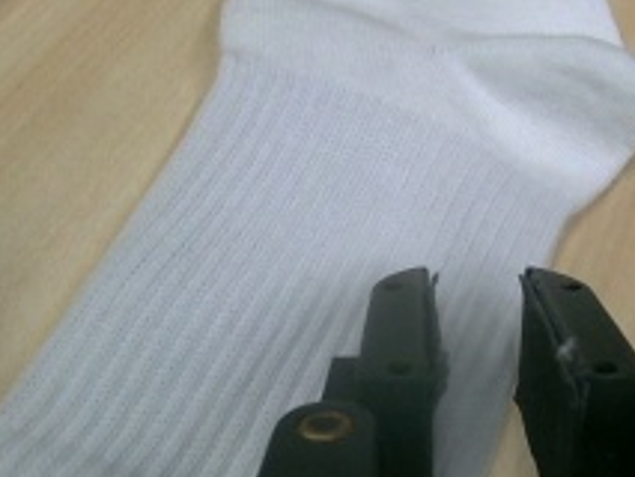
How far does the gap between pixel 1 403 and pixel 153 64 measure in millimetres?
68

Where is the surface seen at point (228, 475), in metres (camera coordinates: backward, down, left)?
(-0.091, 0.033, 0.012)

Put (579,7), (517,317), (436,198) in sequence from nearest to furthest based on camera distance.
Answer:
(517,317)
(436,198)
(579,7)

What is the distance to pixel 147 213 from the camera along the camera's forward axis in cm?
12.0

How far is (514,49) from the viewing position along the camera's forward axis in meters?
0.138

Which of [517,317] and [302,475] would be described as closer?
[302,475]

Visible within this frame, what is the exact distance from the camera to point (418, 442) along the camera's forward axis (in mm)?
72

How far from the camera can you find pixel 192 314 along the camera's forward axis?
0.369 ft

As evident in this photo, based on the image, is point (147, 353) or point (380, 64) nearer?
point (147, 353)

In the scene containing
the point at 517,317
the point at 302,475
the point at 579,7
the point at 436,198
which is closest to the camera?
the point at 302,475

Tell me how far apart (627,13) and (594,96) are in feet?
0.110

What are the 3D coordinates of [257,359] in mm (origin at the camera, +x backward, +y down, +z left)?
(-110, 20, 10)

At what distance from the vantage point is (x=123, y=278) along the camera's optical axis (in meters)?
0.115

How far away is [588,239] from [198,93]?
0.270 ft

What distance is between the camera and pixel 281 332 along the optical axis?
0.109 metres

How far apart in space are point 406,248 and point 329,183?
2.9 cm

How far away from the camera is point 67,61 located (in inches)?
5.22

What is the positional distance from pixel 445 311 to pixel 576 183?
0.169ft

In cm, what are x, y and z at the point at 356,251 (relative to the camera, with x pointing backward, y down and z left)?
(-10.2, 0.2, -0.6)

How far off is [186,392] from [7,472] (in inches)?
1.08

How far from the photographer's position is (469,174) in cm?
12.7

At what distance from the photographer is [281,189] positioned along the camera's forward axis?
0.125 meters
